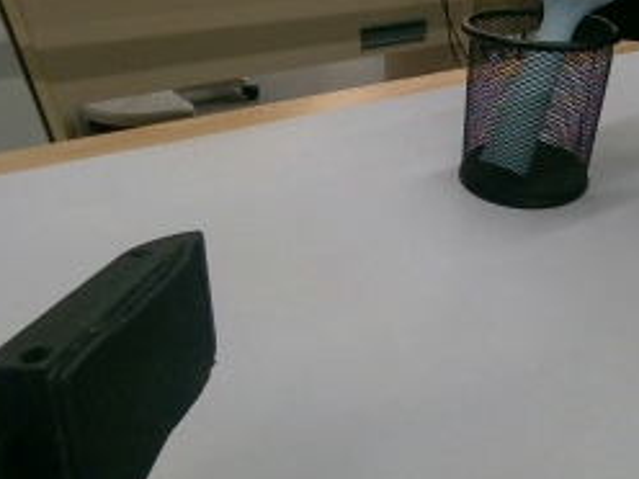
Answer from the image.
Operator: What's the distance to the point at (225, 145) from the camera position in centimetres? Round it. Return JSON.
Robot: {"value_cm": 43}
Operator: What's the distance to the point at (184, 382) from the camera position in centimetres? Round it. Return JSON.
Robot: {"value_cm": 9}
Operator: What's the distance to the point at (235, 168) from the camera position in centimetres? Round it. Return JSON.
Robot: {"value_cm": 39}
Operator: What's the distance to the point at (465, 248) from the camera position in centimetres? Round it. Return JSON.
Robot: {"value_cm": 29}
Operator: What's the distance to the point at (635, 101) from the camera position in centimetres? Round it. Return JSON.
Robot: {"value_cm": 44}
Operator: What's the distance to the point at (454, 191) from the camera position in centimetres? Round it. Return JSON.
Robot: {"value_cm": 34}
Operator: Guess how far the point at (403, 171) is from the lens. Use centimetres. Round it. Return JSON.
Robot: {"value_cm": 37}
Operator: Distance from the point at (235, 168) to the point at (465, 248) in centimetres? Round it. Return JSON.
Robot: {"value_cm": 17}
